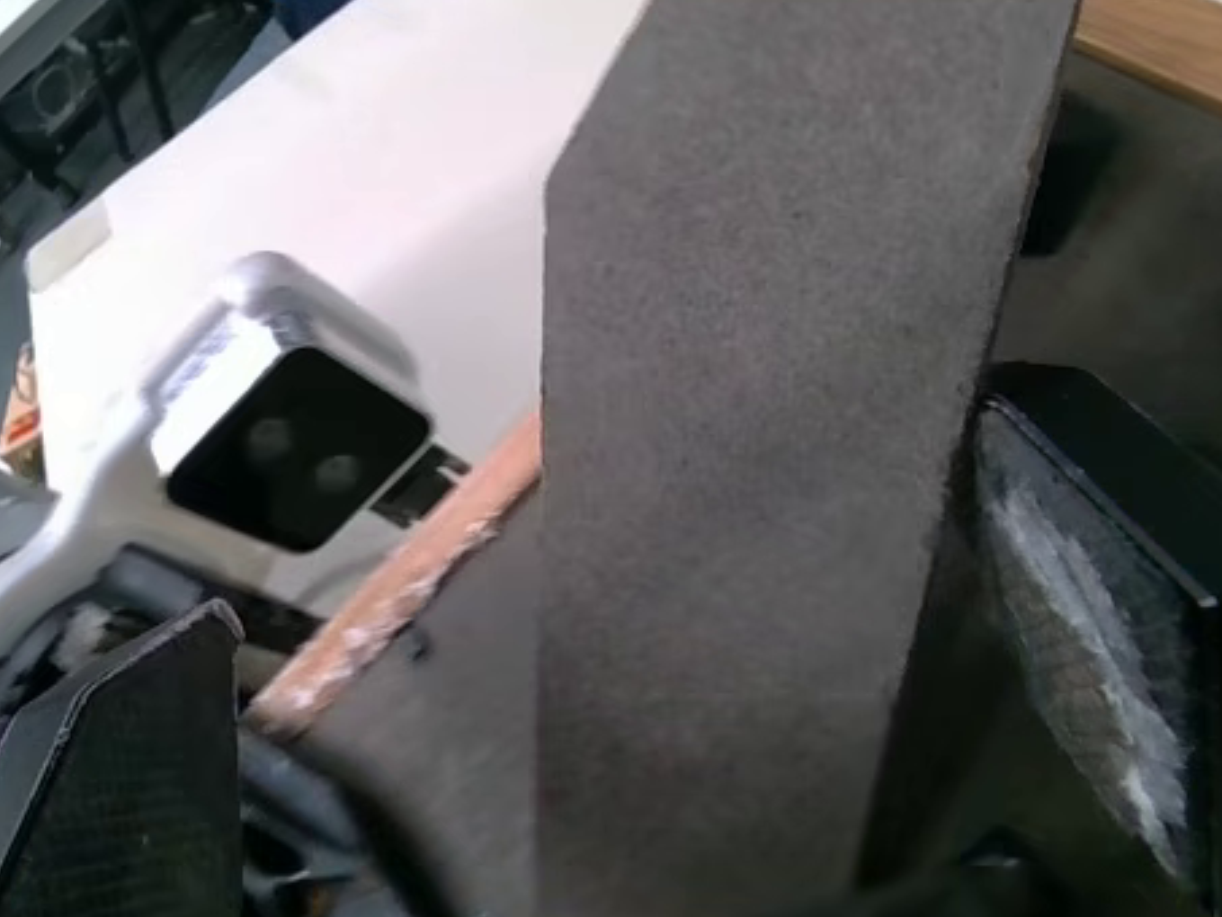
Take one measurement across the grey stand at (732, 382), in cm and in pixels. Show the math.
Actual size ≈ 3.6 cm
Endpoints: (542, 333), (960, 441)
Size in pixels = √((960 - 542)² + (441 - 333)²) = 432 px
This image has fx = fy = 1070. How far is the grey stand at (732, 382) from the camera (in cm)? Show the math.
Depth = focal length × actual size / size in pixels = 1070 × 3.6 / 432 = 8.9 cm
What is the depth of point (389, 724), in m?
0.143
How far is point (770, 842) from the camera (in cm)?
9.6
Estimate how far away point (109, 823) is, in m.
0.079
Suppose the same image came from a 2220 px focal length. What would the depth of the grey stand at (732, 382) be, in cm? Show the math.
Depth = focal length × actual size / size in pixels = 2220 × 3.6 / 432 = 18.5 cm
